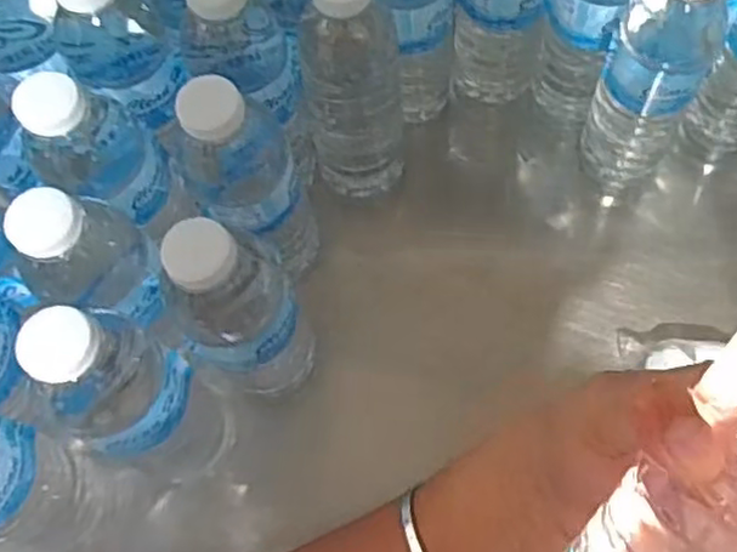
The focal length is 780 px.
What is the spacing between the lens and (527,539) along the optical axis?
29.8 cm

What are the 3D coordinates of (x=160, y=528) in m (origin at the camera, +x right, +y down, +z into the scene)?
(-0.130, 0.158, 0.527)

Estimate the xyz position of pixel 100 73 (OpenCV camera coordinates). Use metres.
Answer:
(-0.149, -0.114, 0.445)

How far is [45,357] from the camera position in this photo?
1.142ft

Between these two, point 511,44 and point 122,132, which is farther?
point 511,44

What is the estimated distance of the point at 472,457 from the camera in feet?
1.038

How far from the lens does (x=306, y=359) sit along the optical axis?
1.797ft

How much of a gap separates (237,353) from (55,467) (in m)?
0.124

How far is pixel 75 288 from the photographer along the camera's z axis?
1.335 ft

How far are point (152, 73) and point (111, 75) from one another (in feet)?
0.079

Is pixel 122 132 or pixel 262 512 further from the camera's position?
pixel 262 512

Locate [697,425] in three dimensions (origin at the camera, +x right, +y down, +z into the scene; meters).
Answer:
(0.092, 0.042, 0.216)

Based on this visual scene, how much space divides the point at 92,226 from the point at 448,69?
0.304 meters

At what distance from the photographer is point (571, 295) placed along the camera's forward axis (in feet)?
1.817

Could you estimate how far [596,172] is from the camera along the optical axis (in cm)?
56.9

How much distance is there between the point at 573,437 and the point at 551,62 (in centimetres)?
35.9

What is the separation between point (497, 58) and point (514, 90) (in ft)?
0.127

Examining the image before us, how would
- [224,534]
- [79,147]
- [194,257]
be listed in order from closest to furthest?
[194,257] → [79,147] → [224,534]

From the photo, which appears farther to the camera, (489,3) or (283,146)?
(489,3)

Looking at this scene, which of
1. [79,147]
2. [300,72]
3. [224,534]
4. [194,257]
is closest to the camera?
[194,257]

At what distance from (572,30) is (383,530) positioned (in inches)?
13.34

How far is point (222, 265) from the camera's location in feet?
1.186

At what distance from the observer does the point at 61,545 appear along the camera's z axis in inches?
20.18
